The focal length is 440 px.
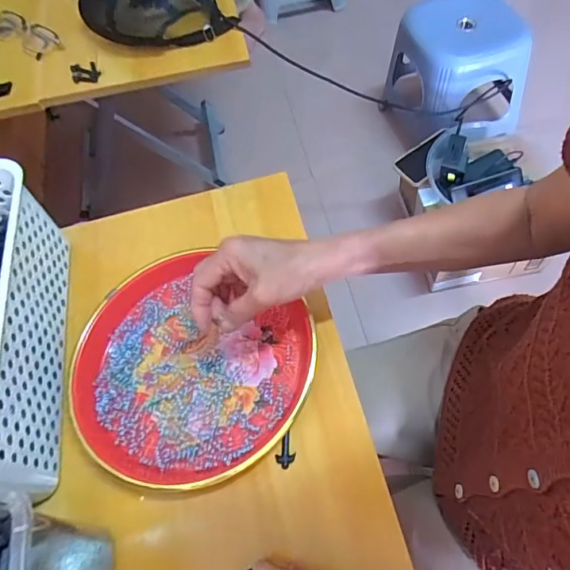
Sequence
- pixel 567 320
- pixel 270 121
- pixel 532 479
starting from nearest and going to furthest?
pixel 567 320 < pixel 532 479 < pixel 270 121

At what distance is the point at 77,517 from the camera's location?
1.361 feet

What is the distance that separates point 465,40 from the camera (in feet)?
3.110

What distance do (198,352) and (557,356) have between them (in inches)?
12.73

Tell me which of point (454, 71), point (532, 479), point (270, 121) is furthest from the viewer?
point (270, 121)

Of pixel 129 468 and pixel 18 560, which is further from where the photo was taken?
pixel 129 468

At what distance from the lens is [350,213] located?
1.091m

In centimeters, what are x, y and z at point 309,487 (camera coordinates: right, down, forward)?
(2.4, 17.4, 39.7)

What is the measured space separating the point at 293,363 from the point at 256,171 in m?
1.132

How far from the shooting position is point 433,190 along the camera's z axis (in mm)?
857

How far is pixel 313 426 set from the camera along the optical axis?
0.409m

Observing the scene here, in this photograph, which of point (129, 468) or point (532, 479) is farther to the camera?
point (129, 468)

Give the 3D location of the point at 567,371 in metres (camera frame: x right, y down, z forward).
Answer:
(0.163, 0.050, 0.235)

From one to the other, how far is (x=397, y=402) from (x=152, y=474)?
23.8 cm

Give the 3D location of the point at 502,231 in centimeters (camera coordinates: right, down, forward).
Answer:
(19.3, -4.8, 36.4)

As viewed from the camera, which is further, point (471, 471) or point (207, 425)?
point (207, 425)

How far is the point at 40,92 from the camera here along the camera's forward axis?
2.218ft

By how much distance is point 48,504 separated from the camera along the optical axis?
0.422m

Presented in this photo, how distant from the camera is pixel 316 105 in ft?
3.775

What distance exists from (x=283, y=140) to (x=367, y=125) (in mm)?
336

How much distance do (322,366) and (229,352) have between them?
93mm

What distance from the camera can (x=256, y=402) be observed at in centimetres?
42.6
